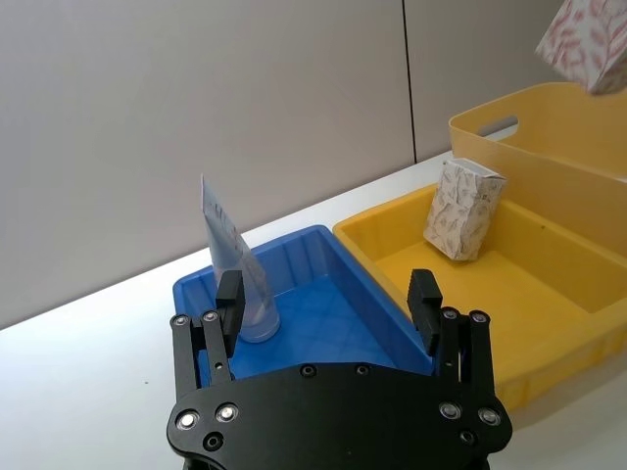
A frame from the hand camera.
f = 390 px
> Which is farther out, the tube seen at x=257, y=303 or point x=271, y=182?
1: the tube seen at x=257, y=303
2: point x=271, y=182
2: point x=271, y=182
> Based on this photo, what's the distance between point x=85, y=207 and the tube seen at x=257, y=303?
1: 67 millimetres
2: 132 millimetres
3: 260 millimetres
3: 260 millimetres
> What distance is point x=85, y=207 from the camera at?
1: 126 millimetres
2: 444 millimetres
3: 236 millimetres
2: 444 millimetres
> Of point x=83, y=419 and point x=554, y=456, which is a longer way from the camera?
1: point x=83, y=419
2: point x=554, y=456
1: point x=83, y=419
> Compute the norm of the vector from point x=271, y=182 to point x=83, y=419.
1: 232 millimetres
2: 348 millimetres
2: 348 millimetres
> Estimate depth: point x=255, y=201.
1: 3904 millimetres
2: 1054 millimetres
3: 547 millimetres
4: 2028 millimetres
3: 547 millimetres
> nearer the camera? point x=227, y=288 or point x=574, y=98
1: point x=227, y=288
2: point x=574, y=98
1: point x=227, y=288
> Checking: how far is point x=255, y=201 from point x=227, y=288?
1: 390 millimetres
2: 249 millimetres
1: 390 millimetres
